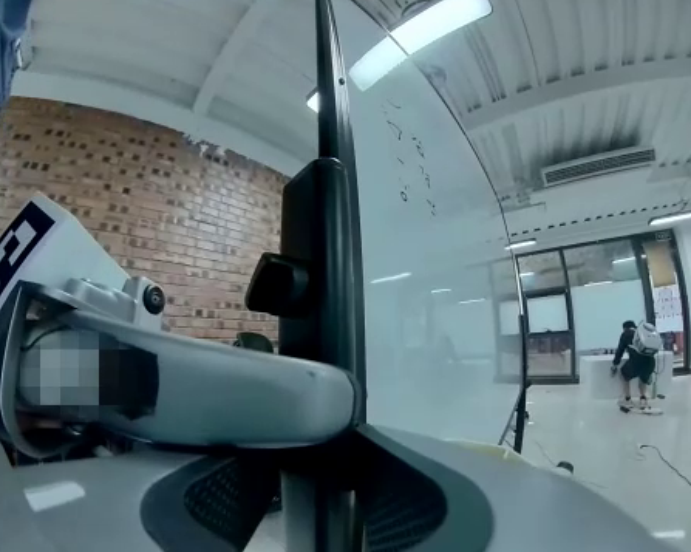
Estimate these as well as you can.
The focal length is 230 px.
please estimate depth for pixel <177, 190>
About 108.7 centimeters
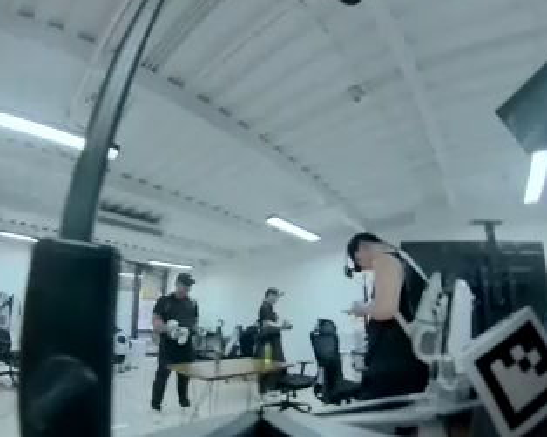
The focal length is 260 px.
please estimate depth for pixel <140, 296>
About 366.1 centimeters
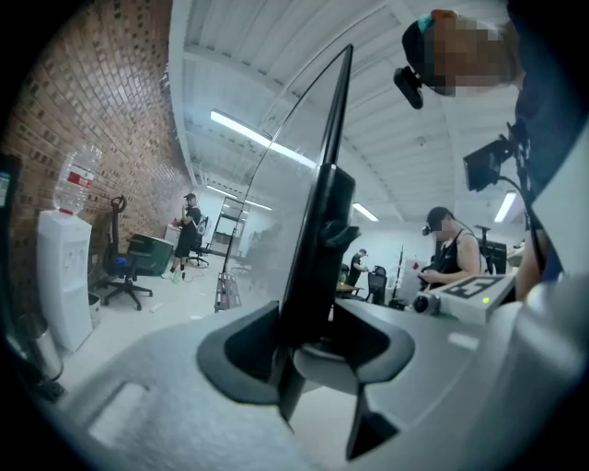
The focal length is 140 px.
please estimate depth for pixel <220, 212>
About 377.2 centimeters
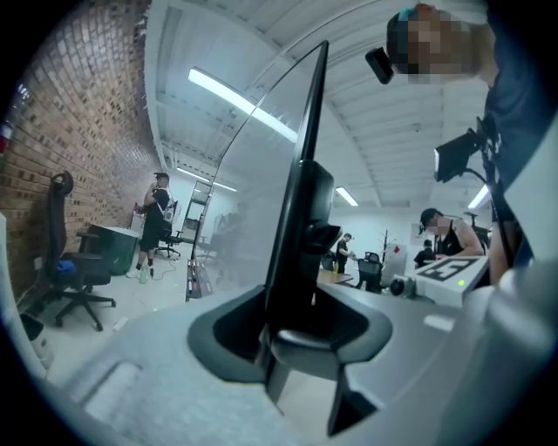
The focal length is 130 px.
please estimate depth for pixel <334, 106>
About 120.7 centimeters
